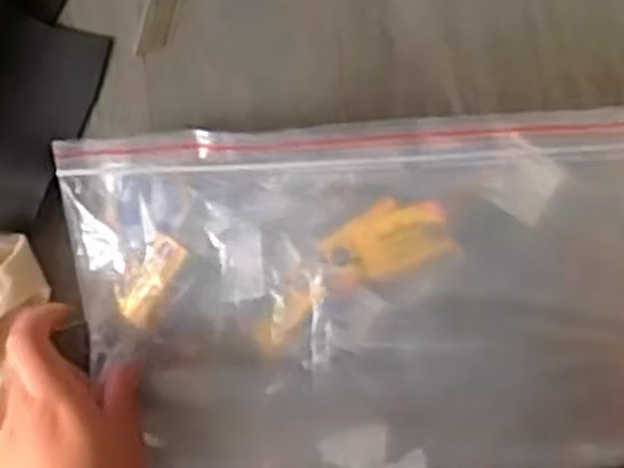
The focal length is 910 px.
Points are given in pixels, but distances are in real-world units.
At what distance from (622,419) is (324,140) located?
221mm

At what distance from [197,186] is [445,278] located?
0.150m

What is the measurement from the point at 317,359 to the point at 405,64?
0.623 feet

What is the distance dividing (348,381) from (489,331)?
0.083 metres

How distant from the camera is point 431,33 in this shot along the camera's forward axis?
55.6 centimetres

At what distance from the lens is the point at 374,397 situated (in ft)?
1.625

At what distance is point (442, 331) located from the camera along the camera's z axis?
50.0 centimetres

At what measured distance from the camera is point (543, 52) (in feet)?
1.809

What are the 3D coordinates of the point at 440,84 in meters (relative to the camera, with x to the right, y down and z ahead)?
(0.079, -0.092, 0.549)

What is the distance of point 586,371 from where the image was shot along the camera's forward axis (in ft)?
1.670

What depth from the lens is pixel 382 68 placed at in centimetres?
55.5

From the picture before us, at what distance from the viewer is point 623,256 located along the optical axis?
510 mm

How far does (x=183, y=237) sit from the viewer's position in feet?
1.729

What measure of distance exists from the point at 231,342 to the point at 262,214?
0.073 m

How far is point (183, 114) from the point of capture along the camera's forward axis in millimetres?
557

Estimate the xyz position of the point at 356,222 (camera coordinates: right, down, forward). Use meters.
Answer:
(0.025, -0.007, 0.509)

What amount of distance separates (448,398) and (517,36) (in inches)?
8.80

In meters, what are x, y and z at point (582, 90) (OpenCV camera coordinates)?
(0.164, -0.087, 0.543)
